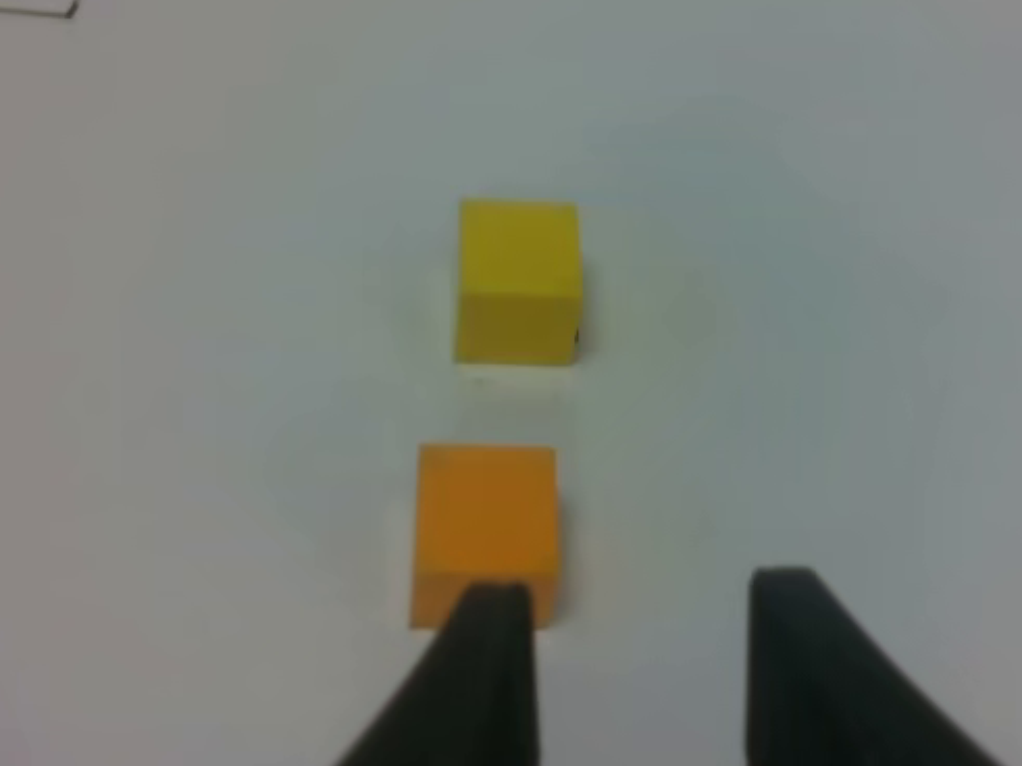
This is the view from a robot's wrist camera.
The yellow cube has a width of 3.9 cm.
